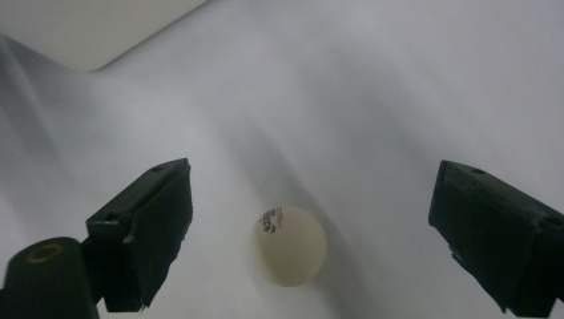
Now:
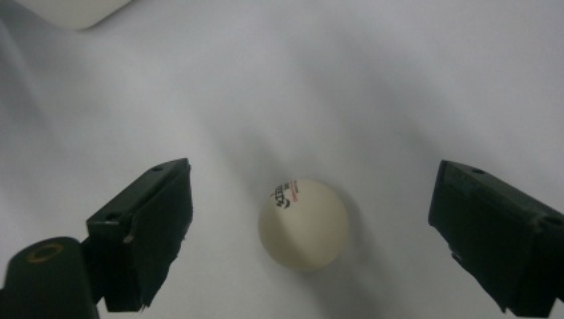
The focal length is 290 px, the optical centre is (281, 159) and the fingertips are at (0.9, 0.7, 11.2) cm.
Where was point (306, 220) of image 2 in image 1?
[289, 243]
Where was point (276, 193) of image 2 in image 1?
[263, 219]
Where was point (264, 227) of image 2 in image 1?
[253, 248]
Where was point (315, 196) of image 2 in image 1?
[297, 221]
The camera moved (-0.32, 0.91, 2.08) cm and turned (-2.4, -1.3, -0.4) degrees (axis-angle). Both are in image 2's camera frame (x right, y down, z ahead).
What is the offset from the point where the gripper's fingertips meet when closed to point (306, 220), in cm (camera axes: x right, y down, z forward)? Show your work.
In image 1: (289, 243)
Lens distortion: small
Without the rotation = (289, 243) rotated by (2.4, 1.3, 0.4) degrees = (295, 230)
Disparity in x = 295 − 306 = -11 px
Pixels from centre = 295 − 281 = 14 px
Depth = (focal length × move right − pixels from centre × move ahead) / disparity = (290 × (-0.32) − 14 × 2.08) / (-11) = (-92.8 − 29.12) / (-11) = -121.92 / (-11) = 11.1 cm
Right of the camera = (x − centre x) × depth / focal length = (306 − 281) × 11.1 / 290 = 1.0 cm
Down from the camera = (y − centre y) × depth / focal length = (220 − 159) × 11.1 / 290 = 2.3 cm
From the fingertips = (right, down, depth) − fingertips = (1.0, 2.3, 11.1) − (0.9, 0.7, 11.2) = (0.1, 1.6, -0.1) cm
If I closed now, would that point be between the fingertips? maybe
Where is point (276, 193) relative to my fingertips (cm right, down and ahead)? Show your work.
In image 1: (263, 219)
Lens distortion: small
Without the rotation = (263, 219) rotated by (2.4, 1.3, 0.4) degrees = (269, 206)
Disparity in y = 206 − 193 = 13 px
Pixels from centre = 206 − 159 = 47 px
Depth = (focal length × move down − pixels from centre × move ahead) / disparity = (290 × 0.91 − 47 × 2.08) / 13 = (263.9 − 97.76) / 13 = 166.14 / 13 = 12.8 cm
Right of the camera = (x − centre x) × depth / focal length = (276 − 281) × 12.8 / 290 = -0.2 cm
Down from the camera = (y − centre y) × depth / focal length = (193 − 159) × 12.8 / 290 = 1.5 cm
From the fingertips = (right, down, depth) − fingertips = (-0.2, 1.5, 12.8) − (0.9, 0.7, 11.2) = (-1.1, 0.8, 1.6) cm
If I closed now, would that point be between the fingertips? maybe
